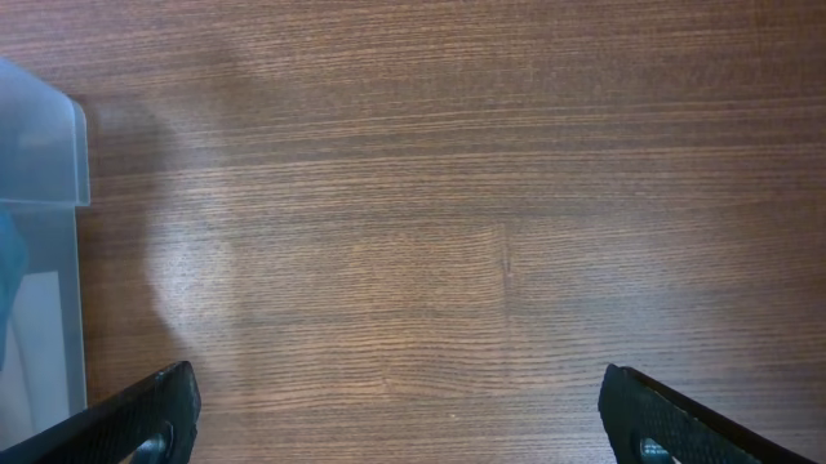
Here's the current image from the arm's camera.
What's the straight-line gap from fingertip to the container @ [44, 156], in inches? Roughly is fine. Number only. 10
